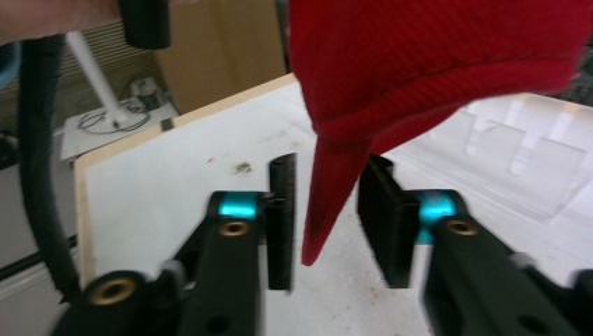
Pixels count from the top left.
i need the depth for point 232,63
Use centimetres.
181.4 centimetres, roughly.
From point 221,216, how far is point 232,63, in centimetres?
Estimated: 188.1 centimetres.
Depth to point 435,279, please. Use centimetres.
About 7.0 centimetres.
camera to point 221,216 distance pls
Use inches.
The camera is 3.1 inches from point 221,216.
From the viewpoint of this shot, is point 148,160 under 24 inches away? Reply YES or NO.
YES.
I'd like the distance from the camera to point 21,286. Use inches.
46.3 inches or so.
